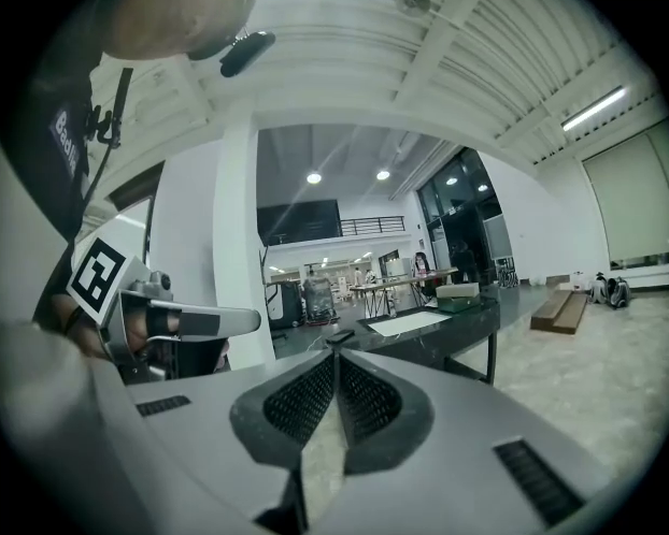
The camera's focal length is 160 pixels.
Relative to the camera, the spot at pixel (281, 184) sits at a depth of 605 centimetres.
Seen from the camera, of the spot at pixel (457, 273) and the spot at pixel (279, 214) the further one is the spot at pixel (279, 214).
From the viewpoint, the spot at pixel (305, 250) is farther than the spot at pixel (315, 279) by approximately 315 centimetres.
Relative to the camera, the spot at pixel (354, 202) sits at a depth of 727 centimetres.
